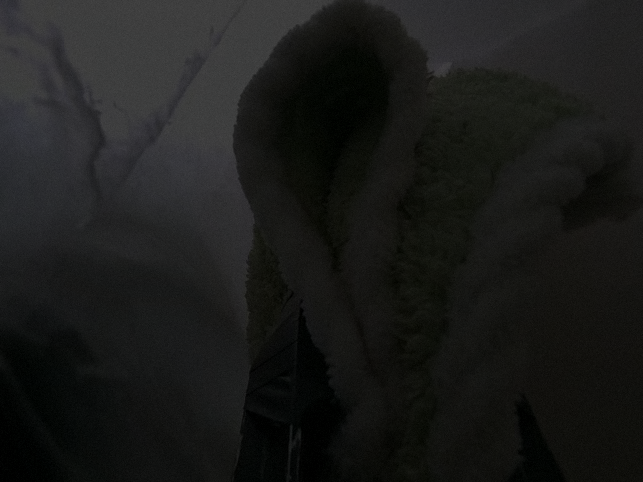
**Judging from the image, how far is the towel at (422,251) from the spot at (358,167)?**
0.8 inches

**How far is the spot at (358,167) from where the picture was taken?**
2.6 inches

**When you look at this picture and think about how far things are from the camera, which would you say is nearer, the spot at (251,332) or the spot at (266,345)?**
The spot at (266,345)

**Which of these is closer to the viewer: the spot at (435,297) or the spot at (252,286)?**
The spot at (435,297)

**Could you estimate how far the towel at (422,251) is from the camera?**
2.2 inches

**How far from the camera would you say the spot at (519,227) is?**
2.0 inches

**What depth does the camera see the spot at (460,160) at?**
2.3 inches

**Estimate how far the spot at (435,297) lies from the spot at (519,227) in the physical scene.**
0.6 inches

